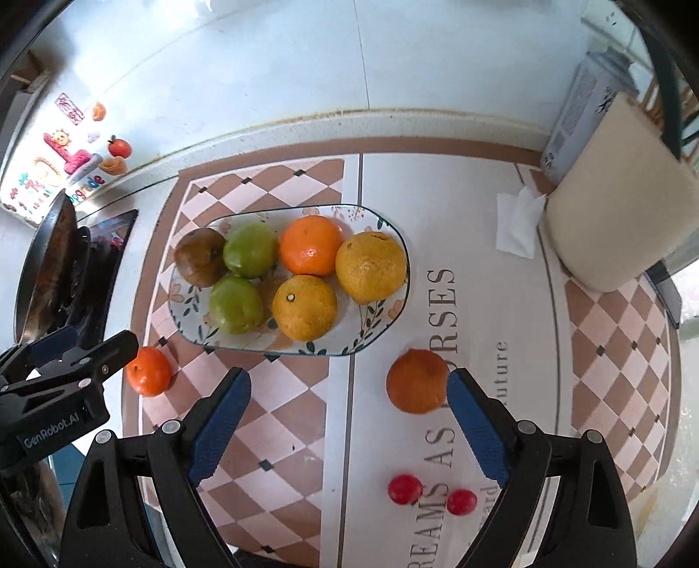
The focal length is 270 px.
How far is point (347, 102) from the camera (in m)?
0.29
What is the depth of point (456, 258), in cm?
27.0
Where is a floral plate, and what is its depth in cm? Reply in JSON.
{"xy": [358, 326], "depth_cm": 25.1}
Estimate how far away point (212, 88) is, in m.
0.25
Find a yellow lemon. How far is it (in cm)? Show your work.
Position in the image: (304, 304)
Edges: (304, 275), (304, 341)
Apparent size = 341 - 275 = 66 px
Actual size ≈ 5.5 cm
Depth = focal length × actual size / apparent size = 270 × 5.5 / 66 = 22.5 cm
